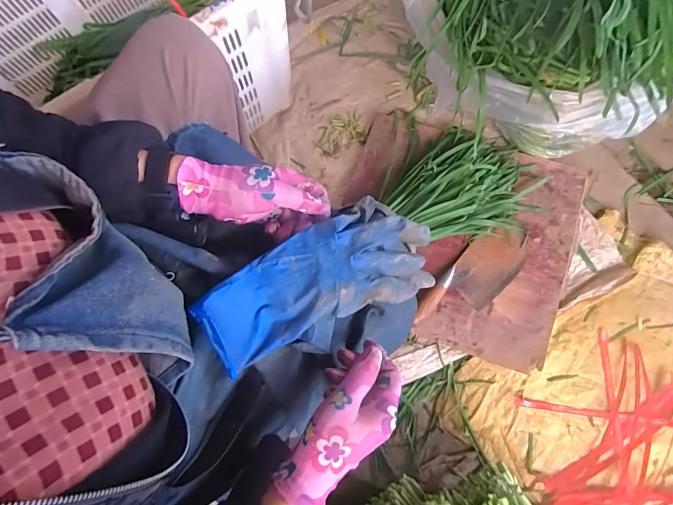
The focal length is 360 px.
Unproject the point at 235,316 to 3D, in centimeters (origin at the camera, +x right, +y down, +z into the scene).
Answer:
(-9.2, 5.9, 33.1)

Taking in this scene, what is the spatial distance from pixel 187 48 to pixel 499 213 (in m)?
0.617

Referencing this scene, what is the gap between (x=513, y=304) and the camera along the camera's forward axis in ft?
2.387

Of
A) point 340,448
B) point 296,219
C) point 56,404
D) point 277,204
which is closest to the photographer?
point 56,404

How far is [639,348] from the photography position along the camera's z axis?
731mm

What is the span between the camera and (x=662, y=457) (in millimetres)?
692

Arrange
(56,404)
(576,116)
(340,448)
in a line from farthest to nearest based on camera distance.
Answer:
(576,116), (340,448), (56,404)

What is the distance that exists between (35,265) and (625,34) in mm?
700

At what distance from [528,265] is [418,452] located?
1.402 ft

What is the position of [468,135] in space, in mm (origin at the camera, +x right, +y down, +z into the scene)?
(298, -264, 819)

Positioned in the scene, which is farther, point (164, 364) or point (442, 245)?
point (442, 245)

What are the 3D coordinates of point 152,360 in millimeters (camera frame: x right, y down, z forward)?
(-152, 89, 301)

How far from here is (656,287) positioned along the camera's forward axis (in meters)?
0.773

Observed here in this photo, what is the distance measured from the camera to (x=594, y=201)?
0.808 m

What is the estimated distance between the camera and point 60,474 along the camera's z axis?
0.181 meters

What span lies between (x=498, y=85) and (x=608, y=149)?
434mm

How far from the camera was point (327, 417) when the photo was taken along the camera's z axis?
28.6cm

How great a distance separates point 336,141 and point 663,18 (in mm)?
577

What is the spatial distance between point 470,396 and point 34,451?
0.701 metres

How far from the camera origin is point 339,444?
28.1cm

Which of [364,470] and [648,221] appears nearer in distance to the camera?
[364,470]

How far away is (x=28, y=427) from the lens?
0.188 meters

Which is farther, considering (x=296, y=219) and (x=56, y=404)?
(x=296, y=219)
